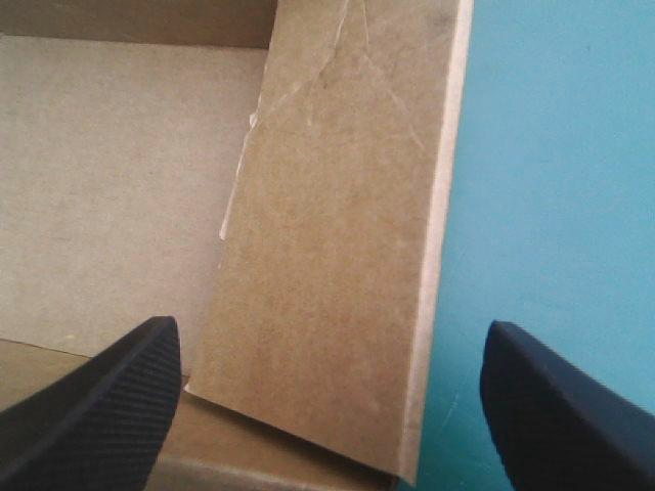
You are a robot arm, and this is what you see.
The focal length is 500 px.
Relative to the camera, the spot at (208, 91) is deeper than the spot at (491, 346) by 162 millimeters.
